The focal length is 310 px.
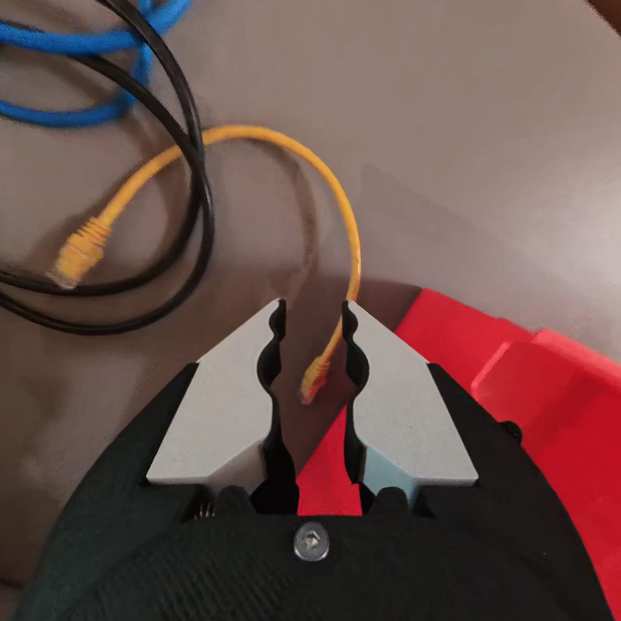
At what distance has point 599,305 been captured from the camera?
0.215m

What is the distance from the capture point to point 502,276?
7.97 inches

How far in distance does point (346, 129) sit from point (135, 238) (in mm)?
130

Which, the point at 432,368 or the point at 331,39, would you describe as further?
the point at 331,39

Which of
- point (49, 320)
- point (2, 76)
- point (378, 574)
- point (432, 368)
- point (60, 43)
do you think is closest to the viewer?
point (378, 574)

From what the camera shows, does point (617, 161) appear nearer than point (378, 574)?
No

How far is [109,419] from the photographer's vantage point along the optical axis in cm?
21.6

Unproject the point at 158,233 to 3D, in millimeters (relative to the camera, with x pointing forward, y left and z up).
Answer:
(177, 86, 42)

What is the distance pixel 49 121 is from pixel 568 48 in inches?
10.13

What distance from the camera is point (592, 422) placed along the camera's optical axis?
9.00 inches

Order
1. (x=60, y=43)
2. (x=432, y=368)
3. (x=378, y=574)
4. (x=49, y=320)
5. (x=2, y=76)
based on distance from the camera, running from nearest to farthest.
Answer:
(x=378, y=574)
(x=432, y=368)
(x=60, y=43)
(x=2, y=76)
(x=49, y=320)

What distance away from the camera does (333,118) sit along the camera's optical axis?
0.541 feet

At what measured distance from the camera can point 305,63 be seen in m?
0.157

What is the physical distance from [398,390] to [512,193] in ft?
0.545

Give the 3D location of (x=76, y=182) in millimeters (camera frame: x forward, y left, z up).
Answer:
(165, 122, 66)

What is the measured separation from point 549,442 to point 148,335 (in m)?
0.324

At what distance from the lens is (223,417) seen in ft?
0.248

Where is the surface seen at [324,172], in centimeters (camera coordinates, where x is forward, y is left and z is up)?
(16.1, -0.7, 6.9)

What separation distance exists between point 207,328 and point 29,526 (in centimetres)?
23.9

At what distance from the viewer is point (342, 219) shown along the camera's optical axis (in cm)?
18.2

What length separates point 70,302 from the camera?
0.186 metres

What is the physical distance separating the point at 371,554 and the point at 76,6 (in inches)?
8.89
